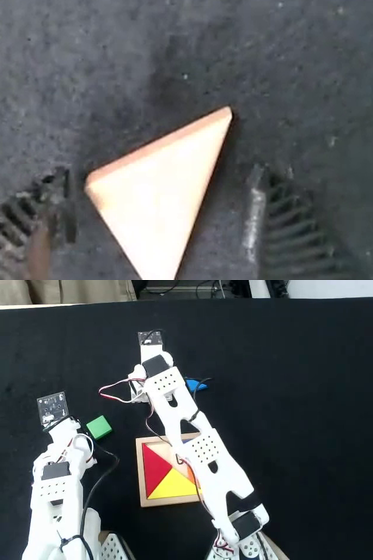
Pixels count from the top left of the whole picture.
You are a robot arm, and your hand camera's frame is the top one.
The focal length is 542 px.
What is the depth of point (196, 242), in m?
0.132
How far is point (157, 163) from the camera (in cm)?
12.2
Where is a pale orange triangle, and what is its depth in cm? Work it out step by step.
Pixel: (160, 188)
Opposite edges: (93, 171), (199, 209)
Span in the image = √((199 − 93)² + (209 − 171)²) = 113 px
Physical span ≈ 2.6 cm
Distance = focal length × physical span ÷ span in the image = 542 × 2.6 ÷ 113 = 12.5 cm
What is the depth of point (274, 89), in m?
0.118
